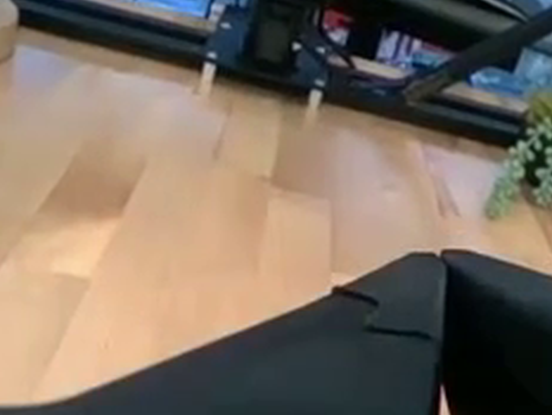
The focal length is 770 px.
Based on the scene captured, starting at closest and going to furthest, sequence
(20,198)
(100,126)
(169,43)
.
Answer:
(20,198) → (100,126) → (169,43)

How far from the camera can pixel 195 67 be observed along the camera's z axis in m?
0.806

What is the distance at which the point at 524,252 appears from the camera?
24.89 inches

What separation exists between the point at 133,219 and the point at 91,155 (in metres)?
0.094

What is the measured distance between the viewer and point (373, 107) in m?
0.812

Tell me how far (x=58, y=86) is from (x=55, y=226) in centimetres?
22.9

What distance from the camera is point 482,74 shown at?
87.5 centimetres

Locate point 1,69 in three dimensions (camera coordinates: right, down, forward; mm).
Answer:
(-242, -124, 708)

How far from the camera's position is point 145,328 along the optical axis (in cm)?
45.0

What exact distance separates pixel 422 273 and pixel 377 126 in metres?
0.721

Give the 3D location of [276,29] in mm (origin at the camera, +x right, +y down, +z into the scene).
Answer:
(1, -178, 764)

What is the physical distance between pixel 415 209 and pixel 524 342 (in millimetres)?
594

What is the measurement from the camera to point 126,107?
2.307 ft

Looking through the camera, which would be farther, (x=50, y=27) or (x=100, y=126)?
(x=50, y=27)

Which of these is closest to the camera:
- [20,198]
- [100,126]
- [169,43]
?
[20,198]

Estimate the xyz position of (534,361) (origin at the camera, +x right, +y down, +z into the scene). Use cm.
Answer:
(2.5, 1.5, 7.2)

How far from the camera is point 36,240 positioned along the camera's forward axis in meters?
0.502

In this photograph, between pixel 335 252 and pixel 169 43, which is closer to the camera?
pixel 335 252

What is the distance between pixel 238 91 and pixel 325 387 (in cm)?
76.2

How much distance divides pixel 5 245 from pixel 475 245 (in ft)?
1.164

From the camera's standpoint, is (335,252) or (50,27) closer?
(335,252)

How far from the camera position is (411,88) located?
80.4 centimetres

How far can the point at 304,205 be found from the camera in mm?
626
